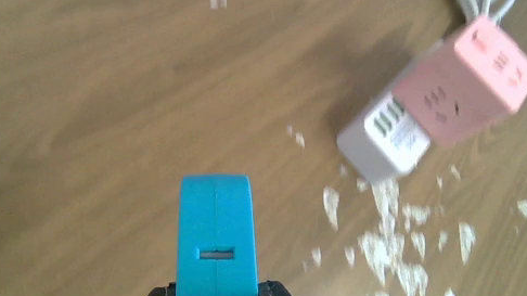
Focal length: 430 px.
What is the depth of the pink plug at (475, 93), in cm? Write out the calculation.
True span ≈ 6.2 cm
Opposite edges: (436, 48), (499, 120)
Span in the image = √((499 − 436)² + (120 − 48)²) = 96 px
Depth = focal length × true span / span in the image = 430 × 6.2 / 96 = 27.8 cm
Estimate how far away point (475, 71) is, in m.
0.27
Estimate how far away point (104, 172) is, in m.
0.24
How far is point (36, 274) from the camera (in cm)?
20.9
